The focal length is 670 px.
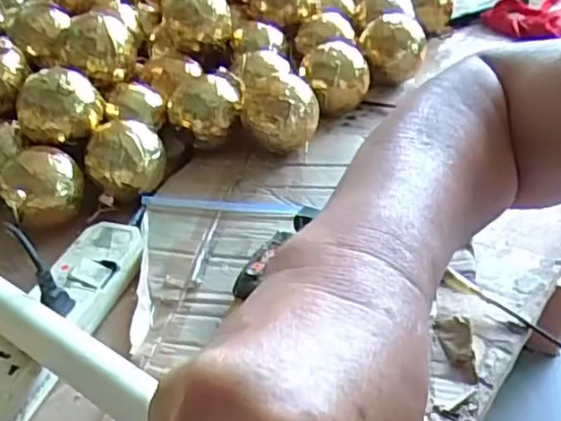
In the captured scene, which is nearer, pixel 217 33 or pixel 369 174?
pixel 369 174

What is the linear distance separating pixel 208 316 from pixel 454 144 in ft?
0.897

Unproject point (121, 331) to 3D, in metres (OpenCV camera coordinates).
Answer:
(-0.120, 0.091, 0.500)

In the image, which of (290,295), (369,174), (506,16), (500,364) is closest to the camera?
(290,295)

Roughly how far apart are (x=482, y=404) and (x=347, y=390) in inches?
11.98

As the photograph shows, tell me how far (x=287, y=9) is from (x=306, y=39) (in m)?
0.056

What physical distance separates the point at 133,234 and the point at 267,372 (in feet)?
1.403

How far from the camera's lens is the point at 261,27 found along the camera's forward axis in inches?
30.67

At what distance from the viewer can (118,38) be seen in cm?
67.4

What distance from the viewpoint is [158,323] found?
50.9 centimetres

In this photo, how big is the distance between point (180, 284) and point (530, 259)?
282mm

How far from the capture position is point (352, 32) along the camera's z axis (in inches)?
31.52

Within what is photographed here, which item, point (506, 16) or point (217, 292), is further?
point (506, 16)

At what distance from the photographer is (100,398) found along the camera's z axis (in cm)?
40.4

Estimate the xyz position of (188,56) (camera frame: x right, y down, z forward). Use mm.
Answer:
(-103, -172, 746)

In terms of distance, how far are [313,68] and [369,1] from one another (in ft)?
0.548

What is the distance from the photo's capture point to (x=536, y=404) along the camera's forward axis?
1200mm

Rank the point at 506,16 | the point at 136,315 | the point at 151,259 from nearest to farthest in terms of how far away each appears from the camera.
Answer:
the point at 136,315 → the point at 151,259 → the point at 506,16

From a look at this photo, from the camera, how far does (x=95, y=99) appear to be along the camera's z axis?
0.624 meters

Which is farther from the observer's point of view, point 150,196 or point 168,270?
point 150,196

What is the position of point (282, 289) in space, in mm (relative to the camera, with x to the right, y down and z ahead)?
(1, 24, 203)

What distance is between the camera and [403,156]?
27.3 centimetres

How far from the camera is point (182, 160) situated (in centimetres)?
70.4
